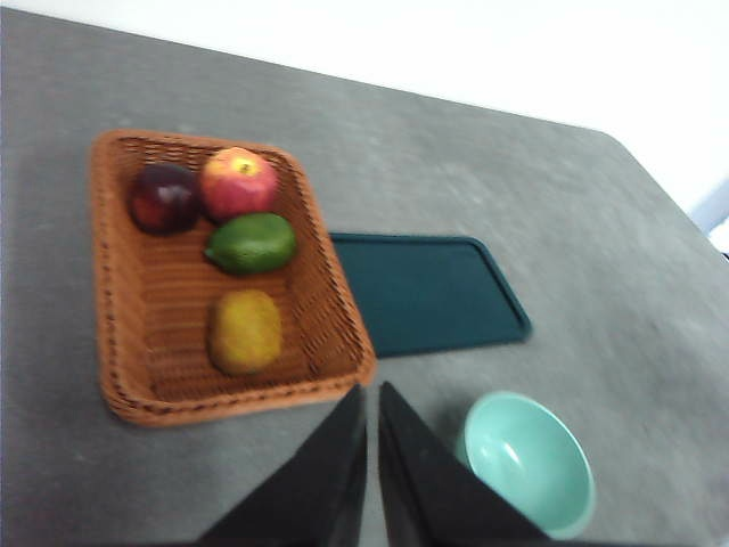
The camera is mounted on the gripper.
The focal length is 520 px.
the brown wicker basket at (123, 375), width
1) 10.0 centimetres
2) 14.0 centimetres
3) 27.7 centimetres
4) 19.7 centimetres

4

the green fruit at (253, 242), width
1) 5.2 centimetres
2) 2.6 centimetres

1

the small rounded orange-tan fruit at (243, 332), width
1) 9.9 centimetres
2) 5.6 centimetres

2

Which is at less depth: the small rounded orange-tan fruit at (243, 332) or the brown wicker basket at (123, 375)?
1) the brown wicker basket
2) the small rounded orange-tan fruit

1

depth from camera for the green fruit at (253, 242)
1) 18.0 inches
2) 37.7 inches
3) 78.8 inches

1

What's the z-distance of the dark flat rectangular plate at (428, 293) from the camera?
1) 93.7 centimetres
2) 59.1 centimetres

2

